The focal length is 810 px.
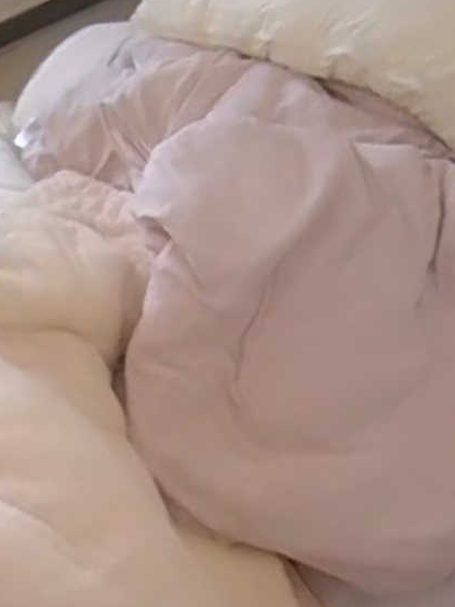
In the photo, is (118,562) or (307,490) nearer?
(118,562)

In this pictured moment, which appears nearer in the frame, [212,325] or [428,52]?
[212,325]

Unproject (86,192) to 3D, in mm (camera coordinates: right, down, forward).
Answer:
(-171, -135, 985)

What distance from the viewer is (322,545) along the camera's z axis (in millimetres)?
783

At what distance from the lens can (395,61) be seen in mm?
866

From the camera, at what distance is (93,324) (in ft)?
2.560

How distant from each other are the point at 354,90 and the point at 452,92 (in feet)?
0.419

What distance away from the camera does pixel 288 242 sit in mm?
774

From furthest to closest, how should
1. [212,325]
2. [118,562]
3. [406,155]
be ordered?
[406,155] > [212,325] > [118,562]

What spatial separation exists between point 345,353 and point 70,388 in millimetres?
285

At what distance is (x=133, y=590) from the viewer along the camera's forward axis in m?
0.537

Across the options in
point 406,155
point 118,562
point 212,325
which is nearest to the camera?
point 118,562

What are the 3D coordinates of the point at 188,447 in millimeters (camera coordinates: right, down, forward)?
(-37, 138, 773)

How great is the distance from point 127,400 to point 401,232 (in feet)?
1.110

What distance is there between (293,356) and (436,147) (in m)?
0.297

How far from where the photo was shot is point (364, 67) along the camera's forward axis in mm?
884

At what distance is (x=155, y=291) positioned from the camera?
31.11 inches

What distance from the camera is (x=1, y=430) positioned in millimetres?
590

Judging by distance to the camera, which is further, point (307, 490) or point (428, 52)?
point (428, 52)

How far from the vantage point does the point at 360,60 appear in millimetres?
877

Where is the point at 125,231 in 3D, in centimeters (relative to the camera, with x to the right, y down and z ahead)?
(-11.6, -8.2, 92.4)

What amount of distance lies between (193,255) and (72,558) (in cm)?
32.0

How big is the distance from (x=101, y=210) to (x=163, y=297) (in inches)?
8.25
